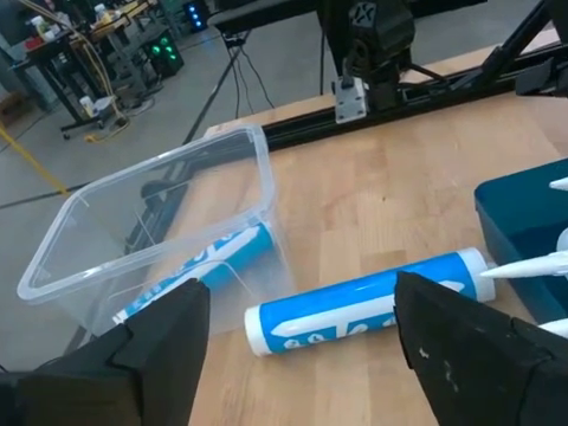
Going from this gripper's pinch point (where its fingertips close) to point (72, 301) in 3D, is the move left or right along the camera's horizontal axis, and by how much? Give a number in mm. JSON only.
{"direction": "left", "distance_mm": 192}

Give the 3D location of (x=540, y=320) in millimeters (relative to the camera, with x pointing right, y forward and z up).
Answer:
(203, 311, -85)

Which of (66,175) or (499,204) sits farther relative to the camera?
(66,175)

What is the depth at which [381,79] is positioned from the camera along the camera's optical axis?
0.61 meters

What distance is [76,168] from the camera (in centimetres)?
322.6

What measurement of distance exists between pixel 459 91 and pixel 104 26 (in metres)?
3.95

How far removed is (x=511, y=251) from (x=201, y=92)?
3641 mm

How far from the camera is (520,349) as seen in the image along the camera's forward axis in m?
0.06

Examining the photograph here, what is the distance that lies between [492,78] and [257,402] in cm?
54.7

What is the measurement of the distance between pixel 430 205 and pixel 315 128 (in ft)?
0.88

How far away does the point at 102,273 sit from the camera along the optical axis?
1.007 feet

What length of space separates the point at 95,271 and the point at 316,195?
12.55 inches

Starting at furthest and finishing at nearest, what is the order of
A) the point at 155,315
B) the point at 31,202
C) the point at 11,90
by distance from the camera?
the point at 11,90, the point at 31,202, the point at 155,315

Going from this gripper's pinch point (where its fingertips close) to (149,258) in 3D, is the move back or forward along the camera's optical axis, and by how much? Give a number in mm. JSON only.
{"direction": "forward", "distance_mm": 194}

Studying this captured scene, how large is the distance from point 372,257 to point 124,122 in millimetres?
3814

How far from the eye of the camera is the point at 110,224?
0.49 metres

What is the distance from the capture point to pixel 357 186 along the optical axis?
52.8cm

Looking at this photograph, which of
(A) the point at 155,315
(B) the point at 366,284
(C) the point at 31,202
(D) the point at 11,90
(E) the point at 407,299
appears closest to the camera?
(A) the point at 155,315

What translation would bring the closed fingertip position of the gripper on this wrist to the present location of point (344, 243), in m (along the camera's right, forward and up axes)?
(0.067, 0.345, -0.016)

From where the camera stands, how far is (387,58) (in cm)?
55.9

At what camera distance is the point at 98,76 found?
12.413 ft

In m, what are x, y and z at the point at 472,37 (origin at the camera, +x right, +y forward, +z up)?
(1.225, 2.549, 1.143)

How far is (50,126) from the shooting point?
4.50 metres

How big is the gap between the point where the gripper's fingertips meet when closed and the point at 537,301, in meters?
0.28

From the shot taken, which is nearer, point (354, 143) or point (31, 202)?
point (354, 143)

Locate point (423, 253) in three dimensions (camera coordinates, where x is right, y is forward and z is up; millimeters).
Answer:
(145, 408, -43)

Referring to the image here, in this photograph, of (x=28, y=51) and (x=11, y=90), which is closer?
(x=28, y=51)
